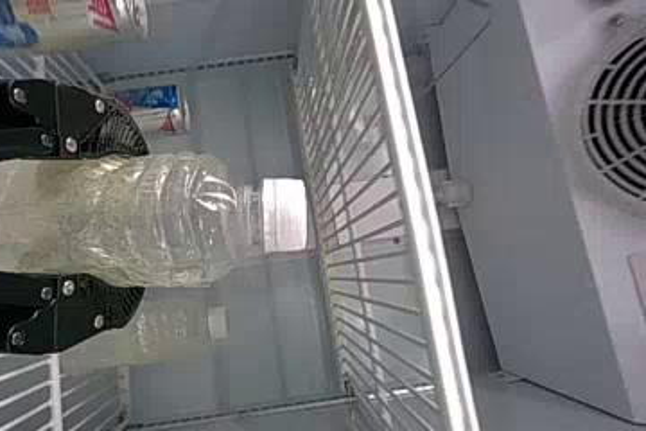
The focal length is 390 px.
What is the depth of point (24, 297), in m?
0.12
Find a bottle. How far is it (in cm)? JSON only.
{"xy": [148, 219], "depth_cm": 13.7}
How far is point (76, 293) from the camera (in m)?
0.14
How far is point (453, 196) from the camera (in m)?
0.49
